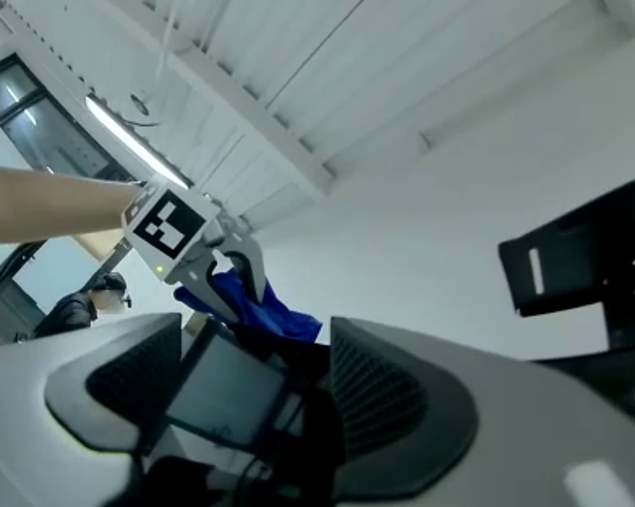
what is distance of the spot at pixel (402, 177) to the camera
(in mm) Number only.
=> 1187
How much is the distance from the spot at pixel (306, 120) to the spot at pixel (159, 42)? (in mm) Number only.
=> 1043
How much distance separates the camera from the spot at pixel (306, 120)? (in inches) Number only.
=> 53.2
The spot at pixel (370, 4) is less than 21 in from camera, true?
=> no
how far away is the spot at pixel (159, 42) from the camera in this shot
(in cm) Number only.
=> 88.0
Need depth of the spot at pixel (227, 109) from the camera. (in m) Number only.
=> 1.196
